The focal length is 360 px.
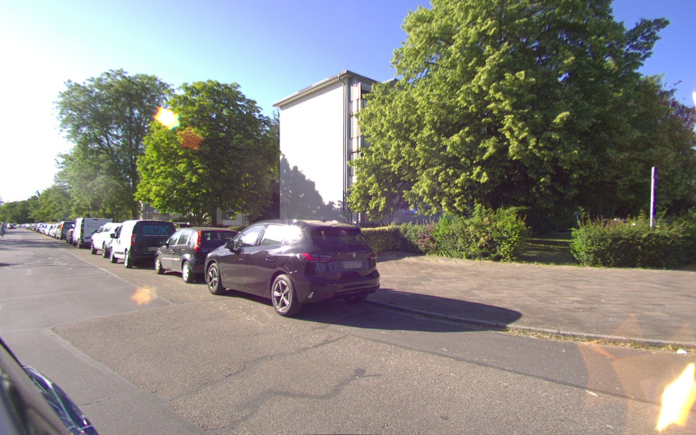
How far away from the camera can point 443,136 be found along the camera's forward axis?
16071 millimetres

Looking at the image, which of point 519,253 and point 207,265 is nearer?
point 207,265

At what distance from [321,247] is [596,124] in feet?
48.8

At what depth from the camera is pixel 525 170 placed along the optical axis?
1437cm

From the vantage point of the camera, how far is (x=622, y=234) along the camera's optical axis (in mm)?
11478

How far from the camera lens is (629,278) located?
9.29 m

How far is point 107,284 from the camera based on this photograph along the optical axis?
947 cm

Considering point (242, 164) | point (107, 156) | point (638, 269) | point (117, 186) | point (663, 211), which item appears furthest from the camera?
point (107, 156)

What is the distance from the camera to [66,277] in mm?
10553

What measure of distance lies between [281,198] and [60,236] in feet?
71.5

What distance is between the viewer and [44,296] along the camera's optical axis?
767cm

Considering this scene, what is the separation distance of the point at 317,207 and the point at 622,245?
814 inches

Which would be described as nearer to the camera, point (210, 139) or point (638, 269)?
point (638, 269)

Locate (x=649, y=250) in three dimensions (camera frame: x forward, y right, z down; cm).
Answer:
(1133, 962, 104)

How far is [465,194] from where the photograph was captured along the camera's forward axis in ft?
47.2

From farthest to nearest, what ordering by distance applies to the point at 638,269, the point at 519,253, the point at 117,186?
the point at 117,186
the point at 519,253
the point at 638,269

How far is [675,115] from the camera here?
48.9ft

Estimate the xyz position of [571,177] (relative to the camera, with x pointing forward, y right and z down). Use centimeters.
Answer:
(1430, 903, -149)

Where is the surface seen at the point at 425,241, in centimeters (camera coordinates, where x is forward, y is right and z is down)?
(1494, 342, 103)

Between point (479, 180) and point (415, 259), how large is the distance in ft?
12.7

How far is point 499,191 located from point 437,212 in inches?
119

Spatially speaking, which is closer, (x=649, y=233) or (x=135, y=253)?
(x=649, y=233)

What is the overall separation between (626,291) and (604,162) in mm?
7971
